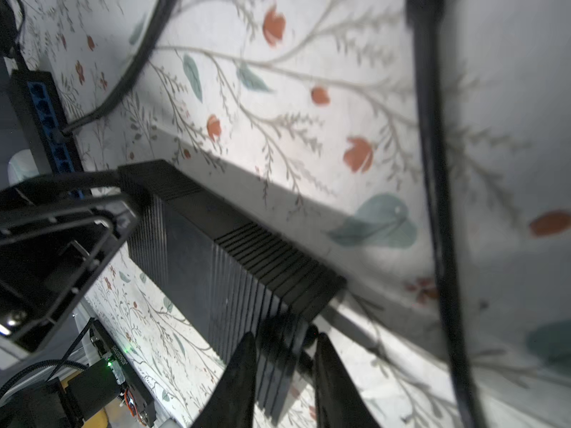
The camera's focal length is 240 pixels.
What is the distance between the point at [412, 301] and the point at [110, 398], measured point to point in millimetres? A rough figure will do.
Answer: 502 millimetres.
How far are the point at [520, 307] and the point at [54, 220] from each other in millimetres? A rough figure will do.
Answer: 180 millimetres.
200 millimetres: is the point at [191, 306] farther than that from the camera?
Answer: No.
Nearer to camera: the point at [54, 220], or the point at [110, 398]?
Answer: The point at [54, 220].
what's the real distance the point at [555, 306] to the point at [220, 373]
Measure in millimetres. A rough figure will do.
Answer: 208 millimetres.
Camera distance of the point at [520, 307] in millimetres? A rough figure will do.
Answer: 69 millimetres.
